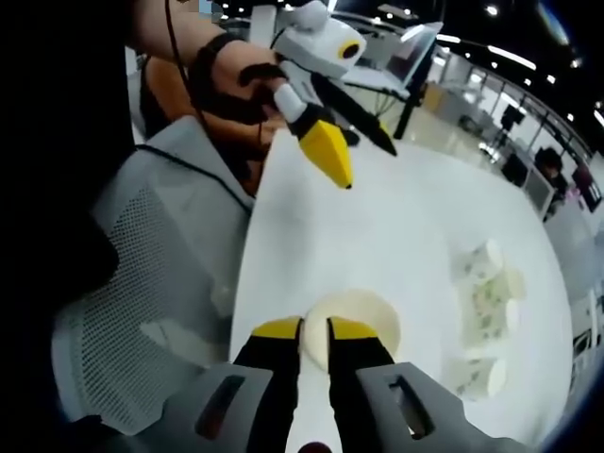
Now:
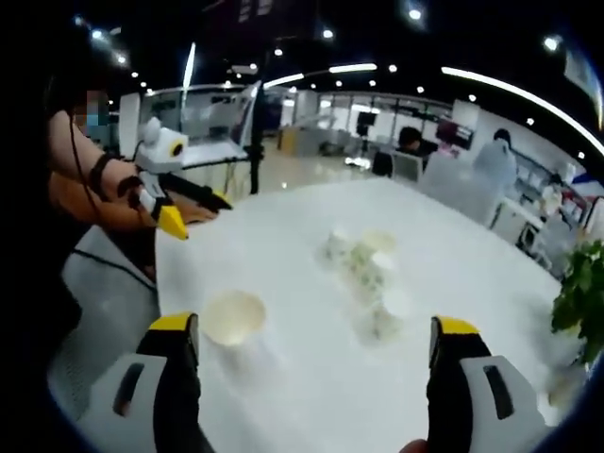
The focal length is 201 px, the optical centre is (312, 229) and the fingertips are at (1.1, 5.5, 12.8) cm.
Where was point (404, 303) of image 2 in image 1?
[502, 379]
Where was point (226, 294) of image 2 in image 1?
[355, 291]
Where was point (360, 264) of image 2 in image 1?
[486, 299]
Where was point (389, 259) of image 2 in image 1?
[517, 313]
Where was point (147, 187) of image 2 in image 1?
[293, 83]
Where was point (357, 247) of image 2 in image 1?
[495, 278]
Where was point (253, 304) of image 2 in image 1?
[386, 317]
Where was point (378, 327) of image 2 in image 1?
[466, 388]
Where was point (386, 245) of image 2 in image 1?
[519, 293]
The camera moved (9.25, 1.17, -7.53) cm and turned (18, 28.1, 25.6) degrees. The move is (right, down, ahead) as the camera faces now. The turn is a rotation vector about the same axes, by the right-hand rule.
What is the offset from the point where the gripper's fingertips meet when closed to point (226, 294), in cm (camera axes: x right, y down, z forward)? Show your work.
Match in image 1: (355, 291)
Lens distortion: too large to triangulate
Estimated depth ≈ 20.5 cm
Right of the camera ≈ -9.9 cm
Down from the camera ≈ 7.5 cm
Offset = (right, down, depth) - fingertips = (-9.9, 7.5, 20.5) - (1.1, 5.5, 12.8) = (-11.0, 2.0, 7.7) cm
Between the fingers? no
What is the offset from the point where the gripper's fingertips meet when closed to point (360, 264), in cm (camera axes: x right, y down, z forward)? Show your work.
Match in image 1: (486, 299)
Lens distortion: too large to triangulate
Estimated depth ≈ 35.5 cm
Right of the camera ≈ 8.8 cm
Down from the camera ≈ 6.5 cm
Offset = (right, down, depth) - fingertips = (8.8, 6.5, 35.5) - (1.1, 5.5, 12.8) = (7.7, 1.0, 22.7) cm
Between the fingers? no
